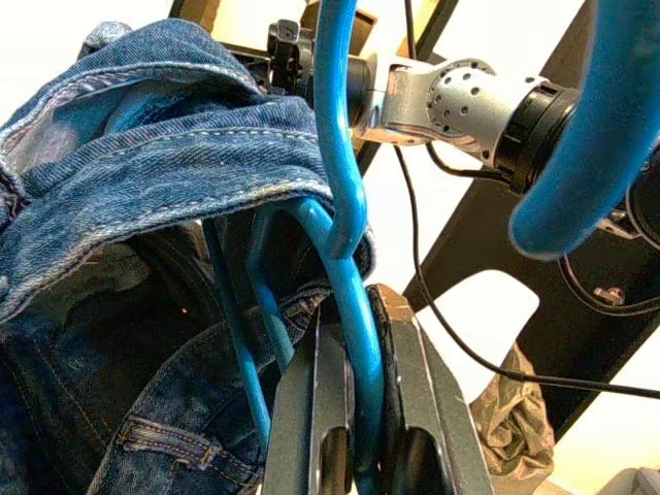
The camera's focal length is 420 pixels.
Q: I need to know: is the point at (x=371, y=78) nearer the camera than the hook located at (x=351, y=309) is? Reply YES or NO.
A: NO.
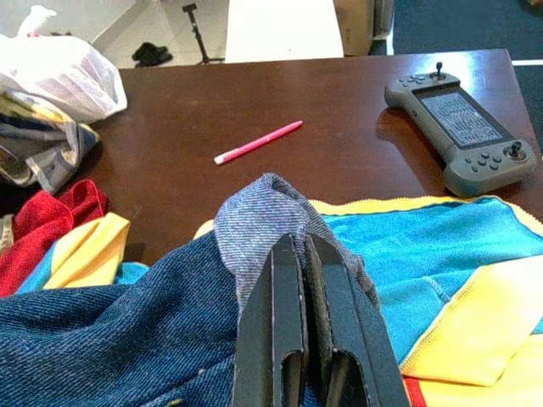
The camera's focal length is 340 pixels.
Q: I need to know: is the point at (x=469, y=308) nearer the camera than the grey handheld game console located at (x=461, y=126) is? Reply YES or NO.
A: YES.
